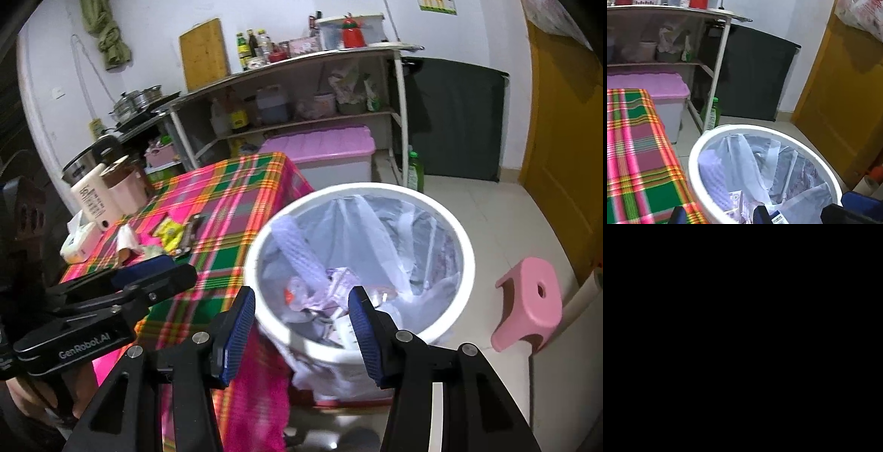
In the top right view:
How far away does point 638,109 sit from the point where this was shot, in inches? 12.9
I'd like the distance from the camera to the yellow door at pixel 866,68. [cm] 111.1
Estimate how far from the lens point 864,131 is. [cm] 111.0
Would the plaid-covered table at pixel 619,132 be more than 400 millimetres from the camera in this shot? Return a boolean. False
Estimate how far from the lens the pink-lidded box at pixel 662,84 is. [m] 0.921
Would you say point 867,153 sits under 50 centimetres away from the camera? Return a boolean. False
